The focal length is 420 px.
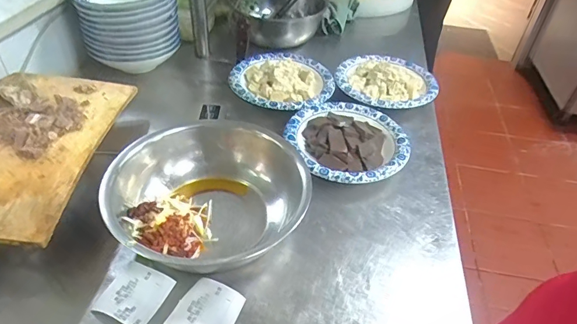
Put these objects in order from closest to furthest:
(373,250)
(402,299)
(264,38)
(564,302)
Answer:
(564,302) < (402,299) < (373,250) < (264,38)

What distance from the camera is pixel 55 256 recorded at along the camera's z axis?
0.562 metres

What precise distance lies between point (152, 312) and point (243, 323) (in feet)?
0.362

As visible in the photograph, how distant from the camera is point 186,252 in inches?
22.58

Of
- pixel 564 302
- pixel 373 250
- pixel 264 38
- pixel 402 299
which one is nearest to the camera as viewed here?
pixel 564 302

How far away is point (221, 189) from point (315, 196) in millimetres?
151

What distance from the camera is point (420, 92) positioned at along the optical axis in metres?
0.887

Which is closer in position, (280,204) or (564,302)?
(564,302)

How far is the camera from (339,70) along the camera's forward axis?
92.0 cm

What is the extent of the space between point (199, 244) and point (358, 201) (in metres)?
0.257

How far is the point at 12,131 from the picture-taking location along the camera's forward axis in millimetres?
590

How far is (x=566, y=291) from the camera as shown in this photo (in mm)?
266

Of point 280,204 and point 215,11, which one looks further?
point 215,11

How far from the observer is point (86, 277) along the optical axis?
55.2cm

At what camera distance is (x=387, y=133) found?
757mm

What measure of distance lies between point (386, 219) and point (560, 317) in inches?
14.80

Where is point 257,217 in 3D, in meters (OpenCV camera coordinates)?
(-0.047, 0.083, 0.623)

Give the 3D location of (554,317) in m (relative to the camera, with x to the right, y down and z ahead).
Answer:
(0.175, 0.102, 0.274)

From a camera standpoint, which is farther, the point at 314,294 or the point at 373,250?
the point at 373,250

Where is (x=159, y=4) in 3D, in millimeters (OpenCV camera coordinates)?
(-258, -315, 837)

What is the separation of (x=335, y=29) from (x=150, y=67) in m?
0.524

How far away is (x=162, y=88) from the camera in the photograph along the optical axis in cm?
92.2

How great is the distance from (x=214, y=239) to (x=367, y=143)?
0.309 meters
